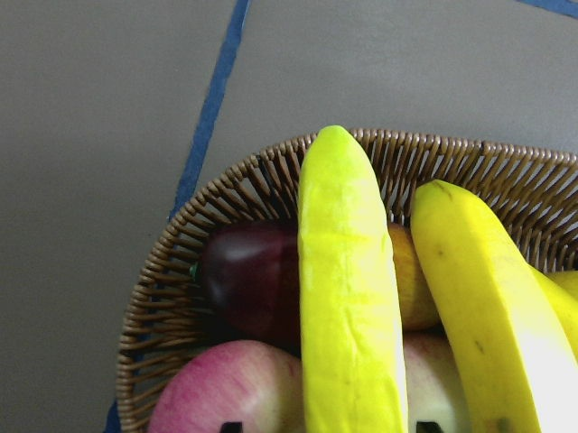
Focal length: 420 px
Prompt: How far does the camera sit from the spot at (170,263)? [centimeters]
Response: Roughly 19.9 centimetres from the viewpoint.

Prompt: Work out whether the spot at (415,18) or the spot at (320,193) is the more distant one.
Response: The spot at (415,18) lies farther out.

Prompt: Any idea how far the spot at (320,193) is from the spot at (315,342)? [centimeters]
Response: It's about 5.1 centimetres.

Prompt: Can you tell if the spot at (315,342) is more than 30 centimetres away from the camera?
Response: No

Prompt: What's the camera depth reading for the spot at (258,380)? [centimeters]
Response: Depth: 16.2 centimetres.

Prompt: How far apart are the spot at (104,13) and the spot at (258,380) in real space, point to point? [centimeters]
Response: Roughly 22.2 centimetres.

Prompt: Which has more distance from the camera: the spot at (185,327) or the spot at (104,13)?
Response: The spot at (104,13), I'd say.

